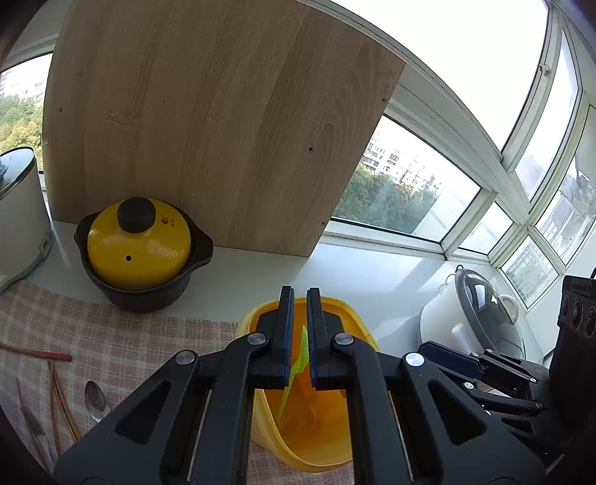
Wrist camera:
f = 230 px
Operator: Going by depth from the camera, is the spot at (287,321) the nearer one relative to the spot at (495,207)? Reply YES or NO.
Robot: YES.
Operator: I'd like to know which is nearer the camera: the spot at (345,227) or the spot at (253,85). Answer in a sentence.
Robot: When the spot at (345,227) and the spot at (253,85) are compared by distance to the camera, the closer is the spot at (253,85).
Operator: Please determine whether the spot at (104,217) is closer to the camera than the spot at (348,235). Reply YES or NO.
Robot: YES.
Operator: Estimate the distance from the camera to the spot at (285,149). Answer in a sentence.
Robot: The depth of the spot at (285,149) is 31.5 cm.
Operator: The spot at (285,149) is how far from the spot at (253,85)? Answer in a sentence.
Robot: The spot at (285,149) lies at a distance from the spot at (253,85) of about 10.4 cm.
